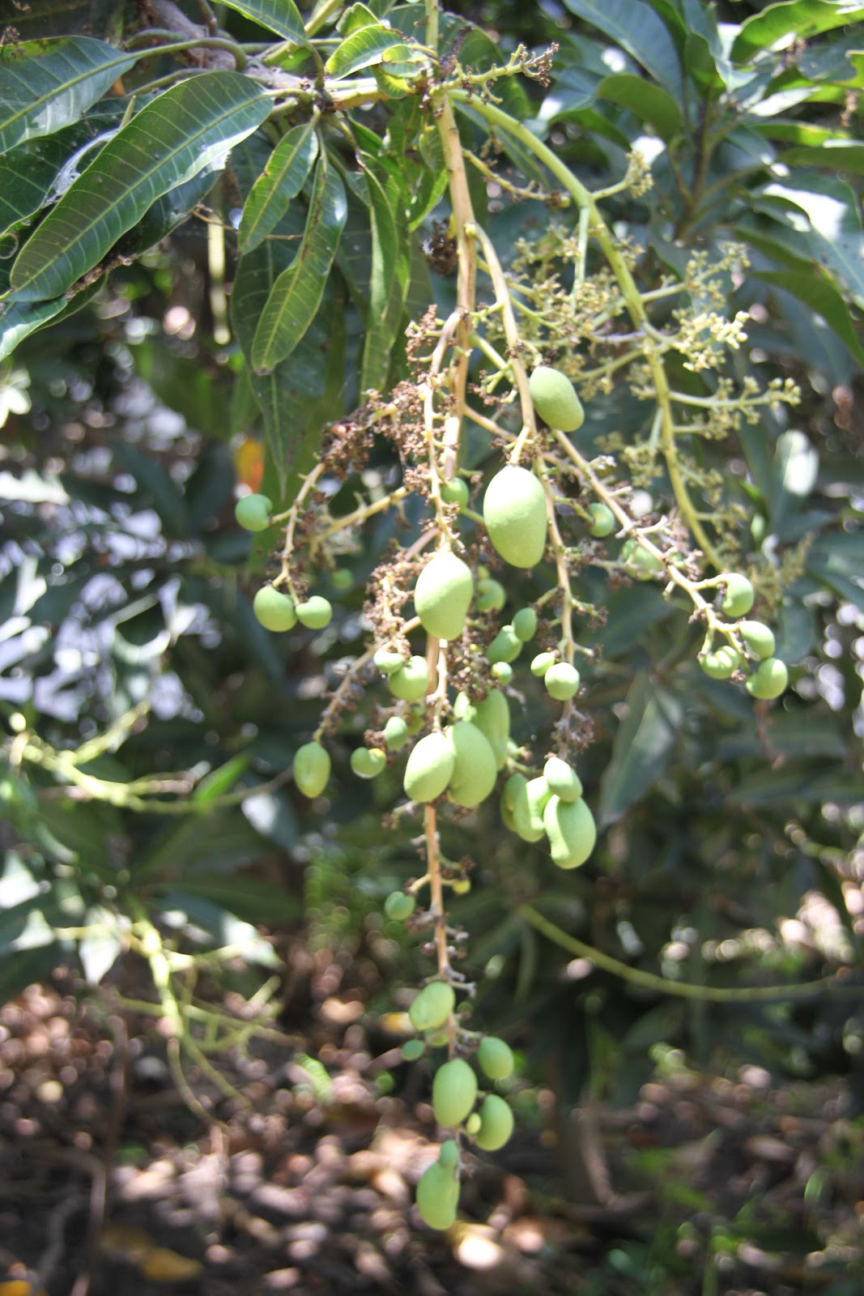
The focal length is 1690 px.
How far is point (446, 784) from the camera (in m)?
0.683
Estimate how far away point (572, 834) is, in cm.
69.8
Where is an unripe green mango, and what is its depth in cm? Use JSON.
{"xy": [516, 516], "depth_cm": 68.2}
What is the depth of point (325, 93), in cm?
78.8
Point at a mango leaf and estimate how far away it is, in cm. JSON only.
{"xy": [136, 178], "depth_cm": 73.4}
